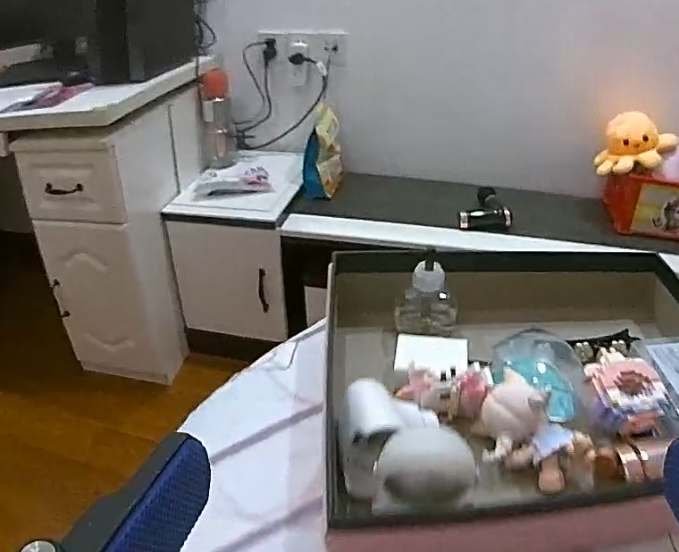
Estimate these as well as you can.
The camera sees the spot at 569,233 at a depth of 123 cm.
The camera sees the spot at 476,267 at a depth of 43 cm.
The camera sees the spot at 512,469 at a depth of 31 cm.
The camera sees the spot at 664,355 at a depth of 34 cm.
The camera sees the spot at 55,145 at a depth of 106 cm.
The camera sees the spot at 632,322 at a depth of 43 cm.
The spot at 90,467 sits 116 cm from the camera.
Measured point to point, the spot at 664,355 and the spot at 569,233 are 96 cm apart.
